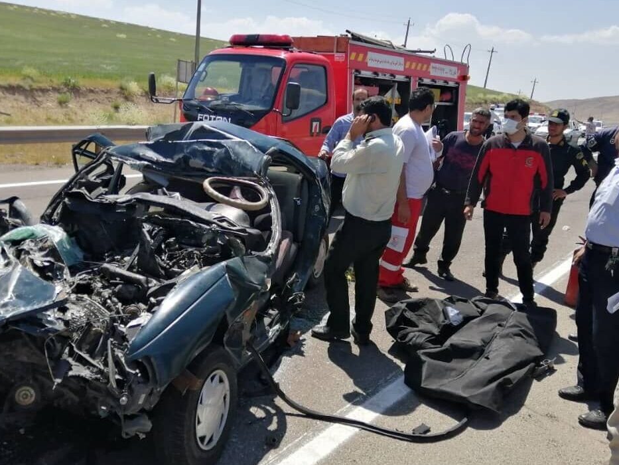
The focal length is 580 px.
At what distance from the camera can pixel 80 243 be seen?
373 cm

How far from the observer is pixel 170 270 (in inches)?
130

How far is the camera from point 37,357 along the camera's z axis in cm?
248

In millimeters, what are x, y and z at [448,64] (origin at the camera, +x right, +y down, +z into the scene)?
(3117, -3764, 13022)

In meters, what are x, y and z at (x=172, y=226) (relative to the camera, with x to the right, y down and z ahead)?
(-0.85, -0.04, 3.63)

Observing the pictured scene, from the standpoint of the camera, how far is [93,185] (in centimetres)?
431

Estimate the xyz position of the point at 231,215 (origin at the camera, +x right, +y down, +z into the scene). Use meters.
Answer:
(-0.51, -0.11, 3.81)

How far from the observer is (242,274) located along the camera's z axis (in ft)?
10.2

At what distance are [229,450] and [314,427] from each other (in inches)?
21.6

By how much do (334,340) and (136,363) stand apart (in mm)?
2356

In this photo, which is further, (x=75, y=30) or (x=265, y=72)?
(x=75, y=30)

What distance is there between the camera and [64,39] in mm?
56669

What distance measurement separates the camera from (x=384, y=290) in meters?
5.82

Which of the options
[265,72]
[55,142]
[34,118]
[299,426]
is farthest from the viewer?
[34,118]

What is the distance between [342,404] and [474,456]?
2.83 feet

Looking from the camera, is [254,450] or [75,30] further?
[75,30]

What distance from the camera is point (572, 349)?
490 centimetres

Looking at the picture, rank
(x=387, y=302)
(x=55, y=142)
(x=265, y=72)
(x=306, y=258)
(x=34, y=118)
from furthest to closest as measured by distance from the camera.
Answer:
(x=34, y=118), (x=55, y=142), (x=265, y=72), (x=387, y=302), (x=306, y=258)

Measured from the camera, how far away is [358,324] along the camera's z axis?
4.66m

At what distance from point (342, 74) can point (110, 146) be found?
5712 millimetres

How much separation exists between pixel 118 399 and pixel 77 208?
5.52ft

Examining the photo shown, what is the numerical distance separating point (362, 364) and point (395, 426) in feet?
2.67

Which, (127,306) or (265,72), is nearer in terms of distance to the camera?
(127,306)
